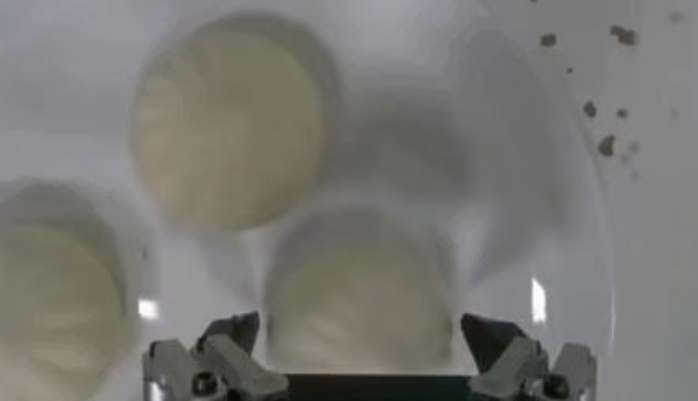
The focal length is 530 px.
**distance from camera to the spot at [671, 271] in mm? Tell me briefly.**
Somewhere near 278 mm.

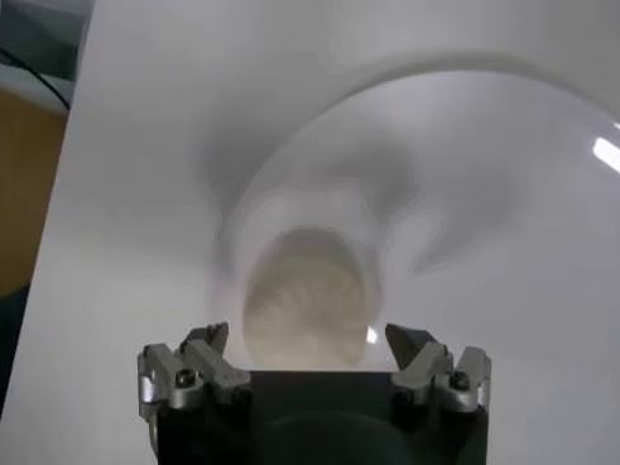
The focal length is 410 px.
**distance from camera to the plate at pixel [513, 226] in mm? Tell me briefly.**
Somewhere near 280 mm.

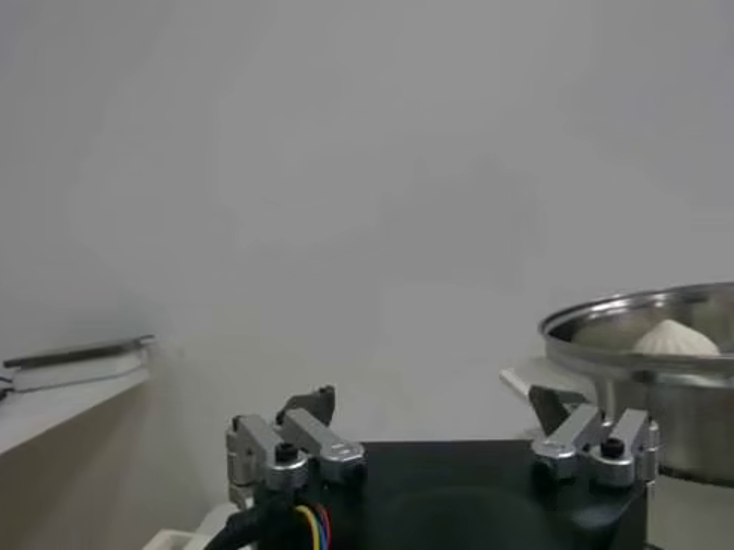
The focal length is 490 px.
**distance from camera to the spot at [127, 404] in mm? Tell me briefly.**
Somewhere near 683 mm.

